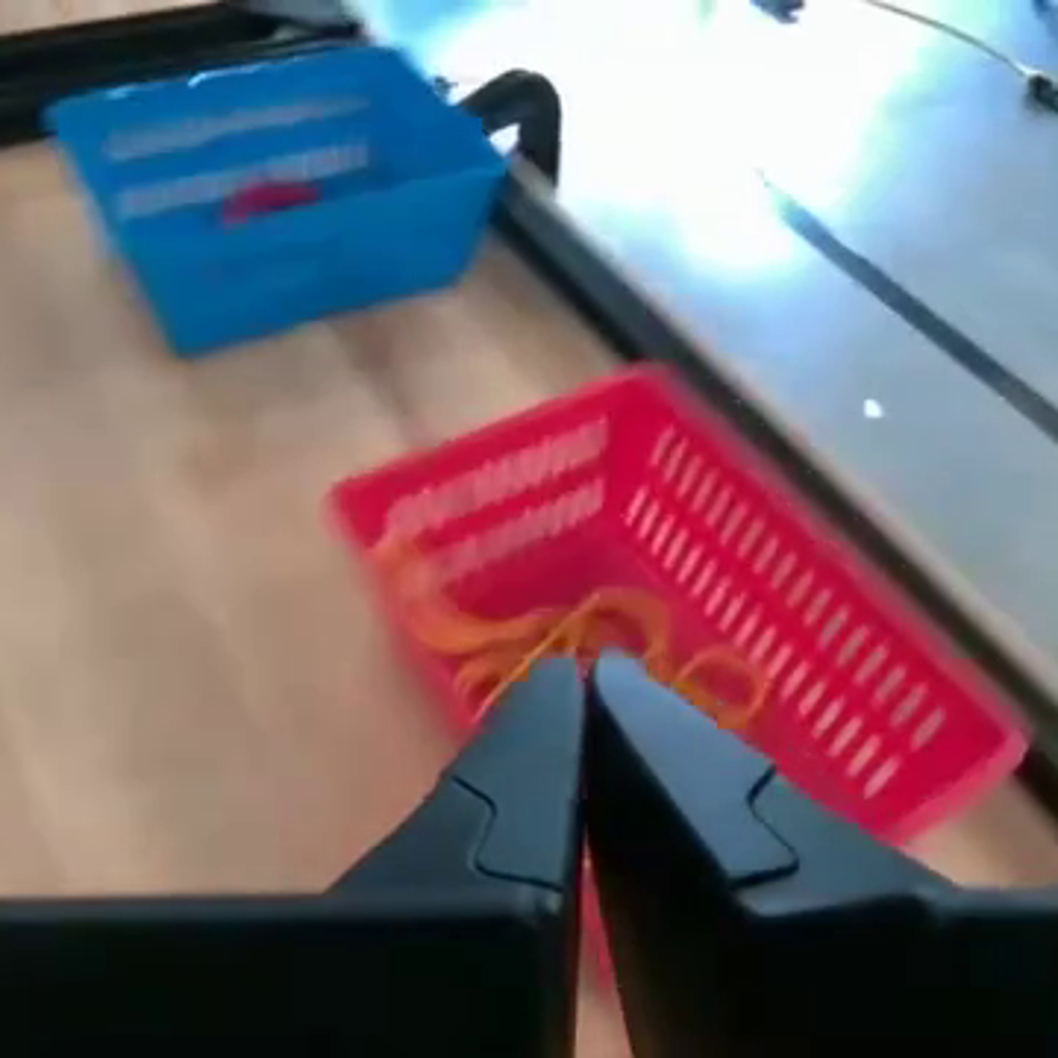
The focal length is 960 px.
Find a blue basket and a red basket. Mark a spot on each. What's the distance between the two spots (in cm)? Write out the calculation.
Blue basket: pixel (327, 119), depth: about 42.9 cm
Red basket: pixel (603, 495), depth: about 31.7 cm
Offset across the image: about 20.7 cm
Depth offset = 42.9 - 31.7 = 11.2 cm
Straight-line distance = sqrt(offset across the image^2 + depth offset^2) = sqrt(20.7^2 + 11.2^2) = 23.5 cm
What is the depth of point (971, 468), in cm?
163.0
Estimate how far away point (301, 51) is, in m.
0.497
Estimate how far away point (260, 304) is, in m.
0.363
